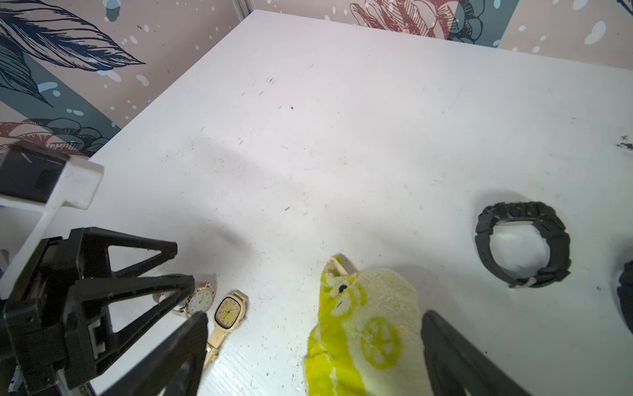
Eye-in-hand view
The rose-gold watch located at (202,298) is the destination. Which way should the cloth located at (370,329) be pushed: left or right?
Left
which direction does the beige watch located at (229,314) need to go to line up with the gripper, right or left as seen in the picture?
Right
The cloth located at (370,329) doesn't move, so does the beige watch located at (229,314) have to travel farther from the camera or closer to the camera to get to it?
Closer
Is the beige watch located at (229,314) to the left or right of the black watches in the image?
Left
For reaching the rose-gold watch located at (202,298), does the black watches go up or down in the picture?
Down
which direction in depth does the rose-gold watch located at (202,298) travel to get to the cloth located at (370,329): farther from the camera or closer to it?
Closer
